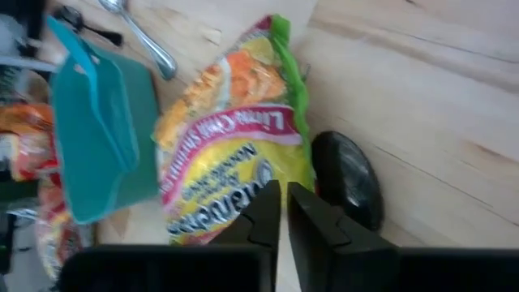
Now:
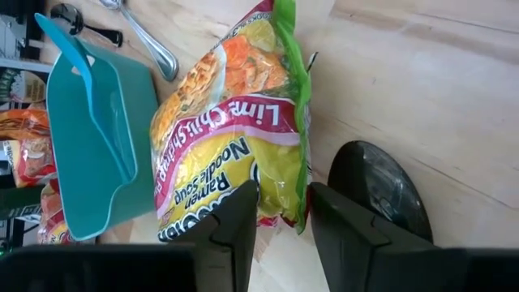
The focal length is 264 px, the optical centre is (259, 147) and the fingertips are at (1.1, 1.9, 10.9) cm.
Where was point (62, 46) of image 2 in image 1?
[70, 47]
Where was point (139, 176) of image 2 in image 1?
[140, 167]
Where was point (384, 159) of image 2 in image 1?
[351, 148]
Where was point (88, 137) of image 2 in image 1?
[91, 132]
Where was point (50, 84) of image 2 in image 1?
[58, 82]
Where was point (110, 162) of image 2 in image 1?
[110, 155]
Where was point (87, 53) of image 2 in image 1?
[92, 54]
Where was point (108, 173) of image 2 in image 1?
[108, 166]
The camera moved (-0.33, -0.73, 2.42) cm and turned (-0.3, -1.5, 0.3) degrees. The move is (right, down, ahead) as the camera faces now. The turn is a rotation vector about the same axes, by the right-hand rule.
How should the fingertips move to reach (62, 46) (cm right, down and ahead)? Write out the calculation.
Match in image 1: (70, 47)
Lens distortion: small
Corrected for the turn = (70, 47) rotated by (0.3, 1.5, -0.3) degrees = (79, 48)
Shift in x = 79 - 62 = 17 px
Pixels from centre = 79 - 259 = -180 px
Depth = (focal length · move right - pixels from centre · move ahead) / shift = (264 · (-0.33) - (-180) · 2.42) / 17 = (-87.12 - (-435.6)) / 17 = 348.48 / 17 = 20.5 cm
Right of the camera ≈ -15.6 cm
Down from the camera ≈ -7.9 cm
Offset = (right, down, depth) - fingertips = (-15.6, -7.9, 20.5) - (1.1, 1.9, 10.9) = (-16.7, -9.8, 9.6) cm
Would closing now pinch that exact spot? no
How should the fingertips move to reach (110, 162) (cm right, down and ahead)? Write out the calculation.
Match in image 1: (110, 155)
Lens distortion: small
Corrected for the turn = (110, 155) rotated by (0.3, 1.5, -0.3) degrees = (119, 154)
Shift in x = 119 - 110 = 9 px, too small to triangulate
Depth by eye ≈ 27.1 cm
Right of the camera ≈ -15.5 cm
Down from the camera ≈ 1.6 cm
Offset = (right, down, depth) - fingertips = (-15.5, 1.6, 27.1) - (1.1, 1.9, 10.9) = (-16.6, -0.3, 16.2) cm
Would closing now pinch that exact spot? no
